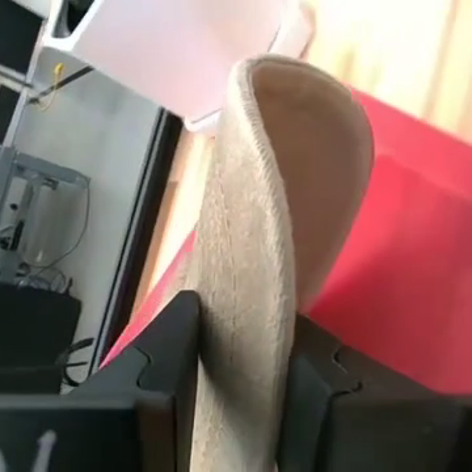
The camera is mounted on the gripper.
[INFO] the tan hat brim located at (269, 209) separation from fingertips: 4.1 centimetres
